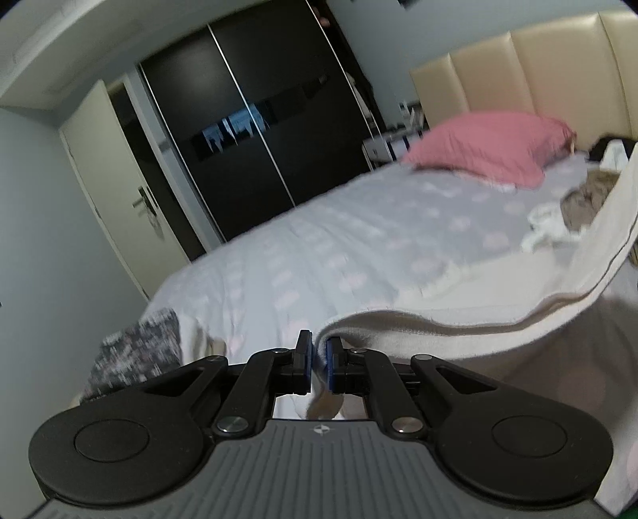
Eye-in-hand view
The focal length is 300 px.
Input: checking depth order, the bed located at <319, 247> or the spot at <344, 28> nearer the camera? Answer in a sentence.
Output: Looking at the bed located at <319, 247> and the spot at <344, 28>, what sits nearer the lens is the bed located at <319, 247>.
